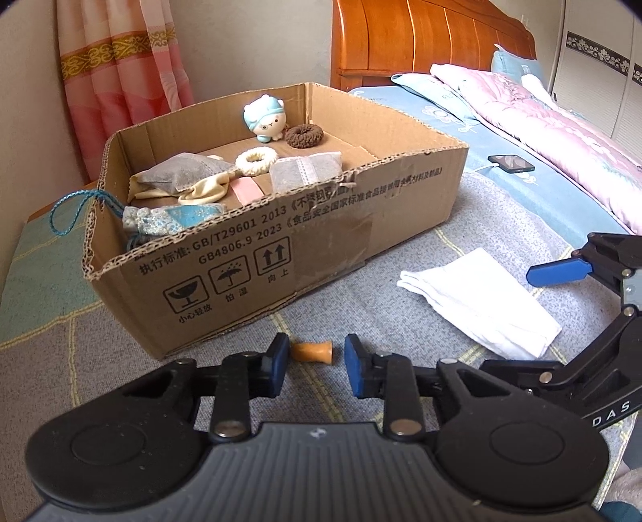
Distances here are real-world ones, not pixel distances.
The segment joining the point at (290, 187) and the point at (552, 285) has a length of 23.5cm.
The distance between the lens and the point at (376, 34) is 89.6cm.
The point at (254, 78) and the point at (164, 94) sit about 53.4cm from each other.
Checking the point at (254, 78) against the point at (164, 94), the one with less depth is the point at (164, 94).
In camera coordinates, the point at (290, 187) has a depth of 22.2cm.
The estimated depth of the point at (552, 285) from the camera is 19.7cm.
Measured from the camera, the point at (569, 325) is 17.0cm away.
